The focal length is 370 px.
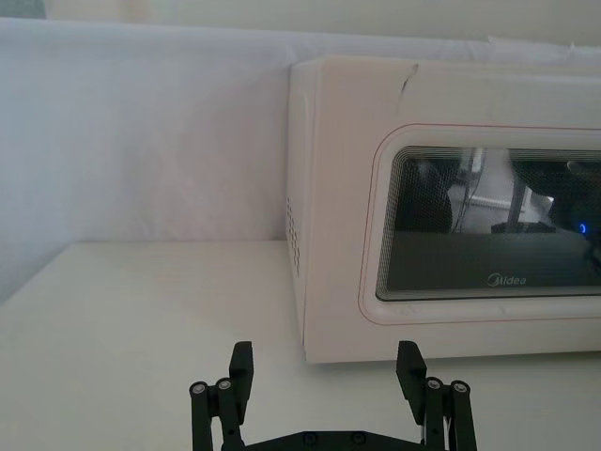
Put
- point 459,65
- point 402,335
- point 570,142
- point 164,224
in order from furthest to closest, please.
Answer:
point 164,224 → point 402,335 → point 570,142 → point 459,65

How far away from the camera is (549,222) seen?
0.299m

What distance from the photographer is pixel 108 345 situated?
1.161 feet

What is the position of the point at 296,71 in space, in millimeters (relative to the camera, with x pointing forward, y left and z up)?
(413, 9, 171)

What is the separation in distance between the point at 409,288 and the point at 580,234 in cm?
15.1

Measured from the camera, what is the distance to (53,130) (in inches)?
19.12

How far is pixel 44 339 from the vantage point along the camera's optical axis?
35.5cm

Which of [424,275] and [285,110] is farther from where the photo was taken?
[285,110]

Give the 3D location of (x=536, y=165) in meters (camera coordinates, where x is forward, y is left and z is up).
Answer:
(0.274, -0.172, 0.045)

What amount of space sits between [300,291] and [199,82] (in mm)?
313

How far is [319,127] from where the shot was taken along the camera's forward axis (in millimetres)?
243

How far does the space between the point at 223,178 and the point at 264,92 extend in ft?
0.432

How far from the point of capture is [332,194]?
26.0 centimetres

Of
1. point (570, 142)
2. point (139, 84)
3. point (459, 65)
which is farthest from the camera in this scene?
point (139, 84)

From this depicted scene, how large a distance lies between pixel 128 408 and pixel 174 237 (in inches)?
11.76

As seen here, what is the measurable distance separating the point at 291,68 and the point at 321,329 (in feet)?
1.114

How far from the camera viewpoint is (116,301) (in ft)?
1.366

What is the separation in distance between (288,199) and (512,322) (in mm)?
295

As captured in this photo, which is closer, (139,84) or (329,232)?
(329,232)

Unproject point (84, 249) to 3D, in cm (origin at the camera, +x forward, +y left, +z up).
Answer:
(52.3, 31.1, -3.3)

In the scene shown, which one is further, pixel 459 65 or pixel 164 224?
pixel 164 224

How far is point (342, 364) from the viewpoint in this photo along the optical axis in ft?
1.148

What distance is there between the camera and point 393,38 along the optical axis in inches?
19.51
